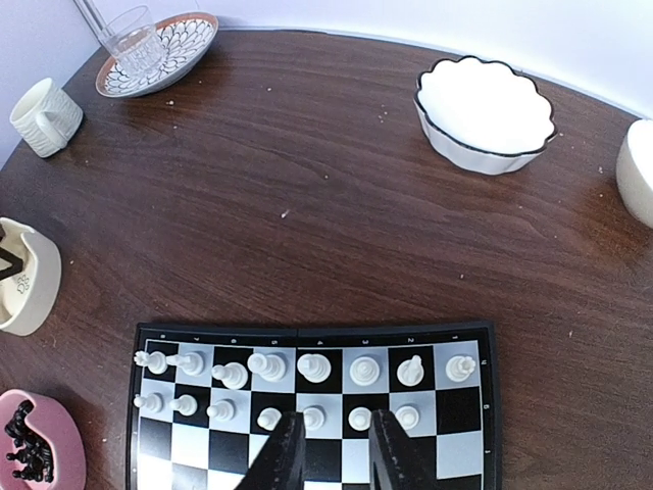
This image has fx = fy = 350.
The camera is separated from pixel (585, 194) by 28 cm.
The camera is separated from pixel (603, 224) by 26 cm.
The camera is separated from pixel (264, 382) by 23 cm.
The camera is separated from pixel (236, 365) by 23 cm.
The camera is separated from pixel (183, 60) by 43 cm.
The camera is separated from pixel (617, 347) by 21 cm.
